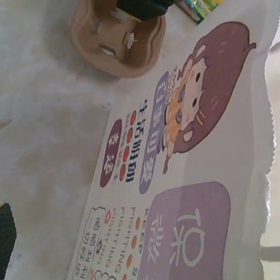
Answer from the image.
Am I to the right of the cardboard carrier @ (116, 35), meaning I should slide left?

yes

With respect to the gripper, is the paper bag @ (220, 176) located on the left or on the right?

right

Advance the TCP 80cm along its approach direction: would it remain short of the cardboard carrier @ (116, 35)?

no

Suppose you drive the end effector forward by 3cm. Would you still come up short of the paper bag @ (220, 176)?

yes

